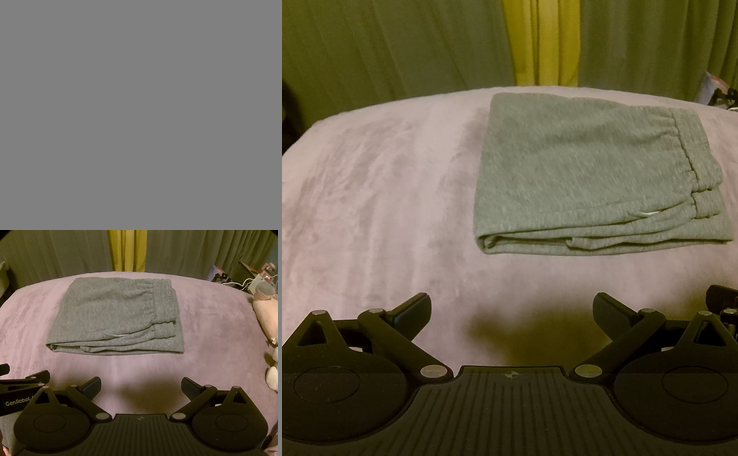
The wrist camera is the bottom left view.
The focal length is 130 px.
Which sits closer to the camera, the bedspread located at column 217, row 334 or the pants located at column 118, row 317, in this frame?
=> the pants
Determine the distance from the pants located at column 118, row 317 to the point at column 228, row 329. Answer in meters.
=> approximately 0.353 meters
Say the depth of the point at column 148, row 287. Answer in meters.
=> approximately 0.315 meters
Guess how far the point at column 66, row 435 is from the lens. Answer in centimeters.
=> approximately 3.9 centimeters
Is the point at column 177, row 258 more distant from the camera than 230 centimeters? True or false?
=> false
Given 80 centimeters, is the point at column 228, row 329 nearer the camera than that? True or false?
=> true
